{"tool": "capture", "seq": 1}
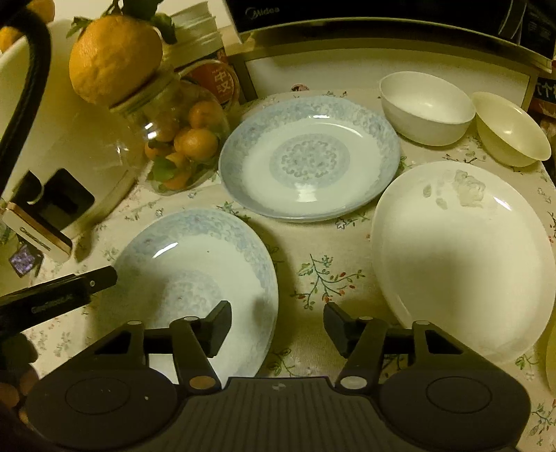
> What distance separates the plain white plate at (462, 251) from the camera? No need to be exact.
roughly 18 cm
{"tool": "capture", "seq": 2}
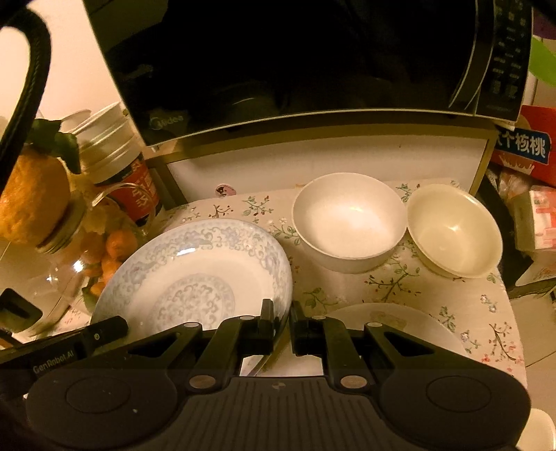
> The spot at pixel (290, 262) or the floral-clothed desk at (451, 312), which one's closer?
the floral-clothed desk at (451, 312)
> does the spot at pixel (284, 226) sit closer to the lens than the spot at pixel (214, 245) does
nope
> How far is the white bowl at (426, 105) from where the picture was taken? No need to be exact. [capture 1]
roughly 25 cm
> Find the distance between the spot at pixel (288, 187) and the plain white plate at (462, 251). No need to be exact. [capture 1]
roughly 17 cm
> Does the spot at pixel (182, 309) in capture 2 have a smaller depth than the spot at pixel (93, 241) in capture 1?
yep
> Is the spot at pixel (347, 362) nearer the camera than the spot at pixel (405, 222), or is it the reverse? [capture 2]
the spot at pixel (347, 362)
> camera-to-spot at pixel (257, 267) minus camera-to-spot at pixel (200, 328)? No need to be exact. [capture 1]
roughly 11 cm
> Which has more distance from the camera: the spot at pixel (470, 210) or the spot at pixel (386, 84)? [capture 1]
the spot at pixel (386, 84)
